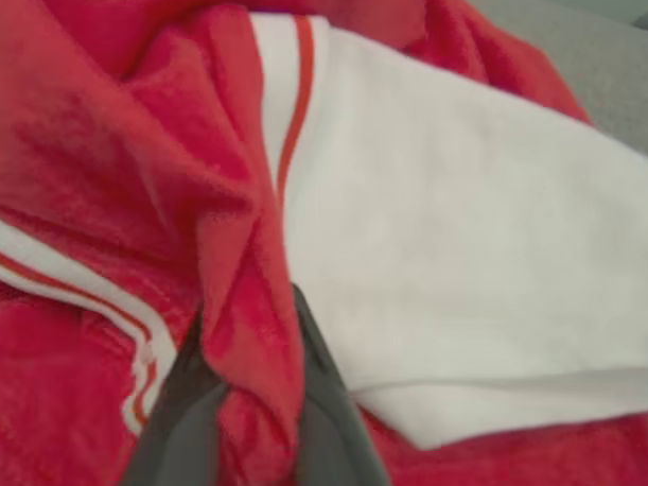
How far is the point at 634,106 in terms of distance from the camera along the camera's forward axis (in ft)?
0.752

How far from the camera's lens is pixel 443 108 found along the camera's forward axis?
0.129 metres

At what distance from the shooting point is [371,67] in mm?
128

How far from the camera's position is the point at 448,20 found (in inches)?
5.69

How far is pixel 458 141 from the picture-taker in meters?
0.128
